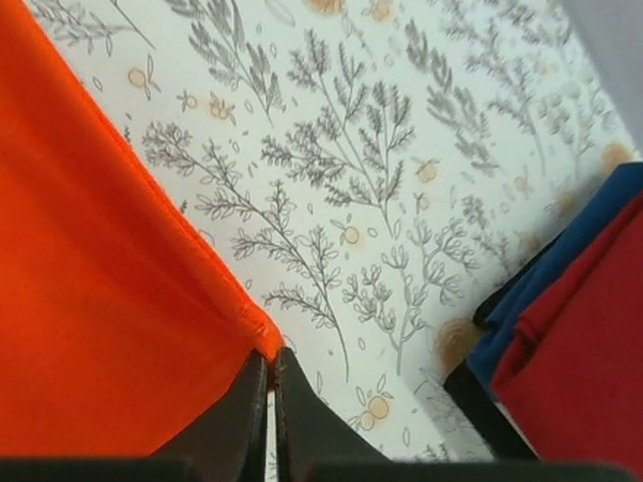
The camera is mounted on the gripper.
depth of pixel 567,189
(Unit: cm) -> 40.8 cm.
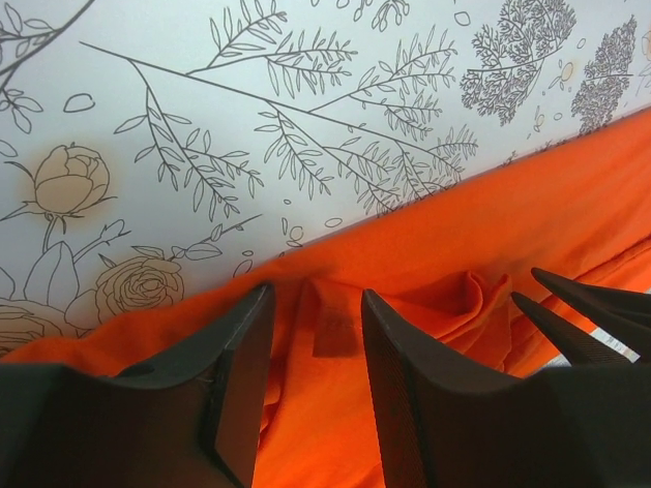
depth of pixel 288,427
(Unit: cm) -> 17.2 cm.
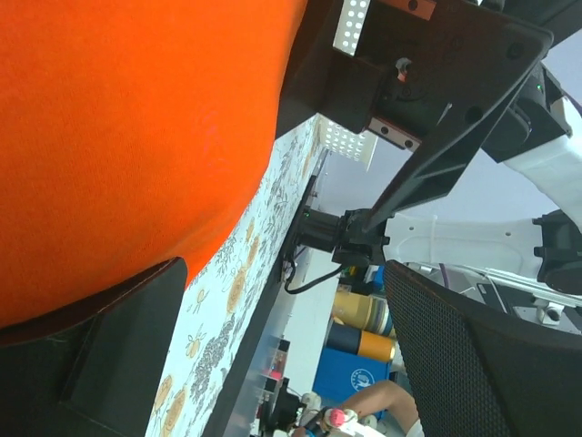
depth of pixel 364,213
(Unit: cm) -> 54.5 cm.
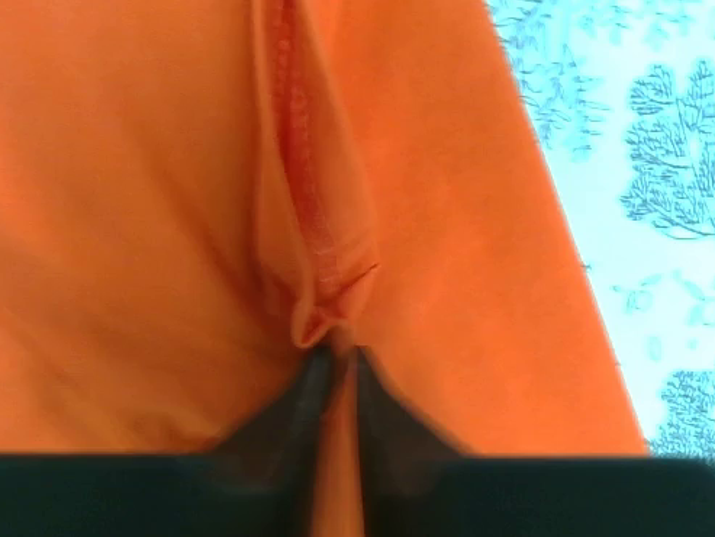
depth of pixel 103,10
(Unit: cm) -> 13.7 cm.
